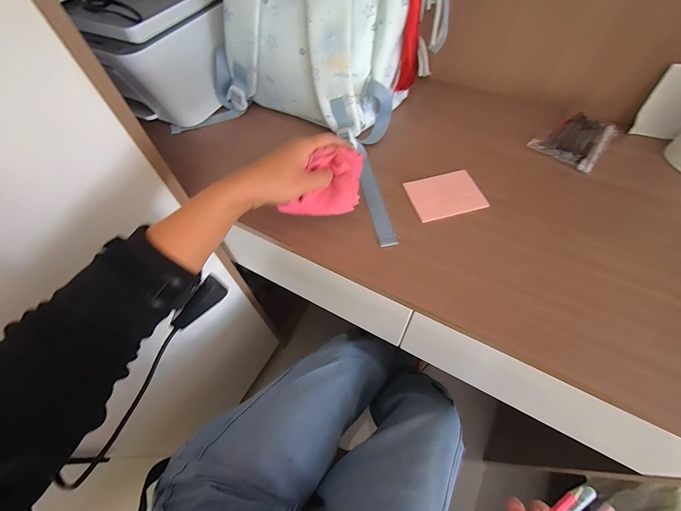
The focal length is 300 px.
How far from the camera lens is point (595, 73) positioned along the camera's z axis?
491 mm

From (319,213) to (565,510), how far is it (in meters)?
0.403

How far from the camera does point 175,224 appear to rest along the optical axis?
0.306m

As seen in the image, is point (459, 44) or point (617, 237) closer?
point (617, 237)

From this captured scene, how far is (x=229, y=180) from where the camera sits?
0.307 m

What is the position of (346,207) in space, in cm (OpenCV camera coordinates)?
(0.7, -6.0, 37.6)

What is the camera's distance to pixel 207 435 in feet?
1.756

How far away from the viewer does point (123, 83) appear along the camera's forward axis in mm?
497

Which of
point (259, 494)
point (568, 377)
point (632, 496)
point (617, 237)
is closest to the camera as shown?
point (568, 377)

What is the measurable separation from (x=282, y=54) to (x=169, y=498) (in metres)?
0.719

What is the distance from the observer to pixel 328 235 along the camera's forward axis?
0.429 metres

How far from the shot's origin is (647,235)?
0.393 m

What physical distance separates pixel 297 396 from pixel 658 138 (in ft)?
2.467

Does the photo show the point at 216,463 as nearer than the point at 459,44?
Yes

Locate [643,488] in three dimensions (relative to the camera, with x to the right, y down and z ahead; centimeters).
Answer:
(57.7, 44.4, 57.6)

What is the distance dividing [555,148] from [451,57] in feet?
0.884

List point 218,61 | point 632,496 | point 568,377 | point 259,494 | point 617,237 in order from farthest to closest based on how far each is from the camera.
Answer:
point 632,496
point 218,61
point 259,494
point 617,237
point 568,377

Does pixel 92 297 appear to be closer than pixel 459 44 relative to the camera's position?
Yes

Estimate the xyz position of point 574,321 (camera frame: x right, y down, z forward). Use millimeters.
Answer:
(266, 75, 343)

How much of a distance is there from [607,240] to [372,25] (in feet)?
1.390

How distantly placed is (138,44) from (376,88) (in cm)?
34.8

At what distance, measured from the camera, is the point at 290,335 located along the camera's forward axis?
1154mm

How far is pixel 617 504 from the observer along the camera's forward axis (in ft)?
2.019
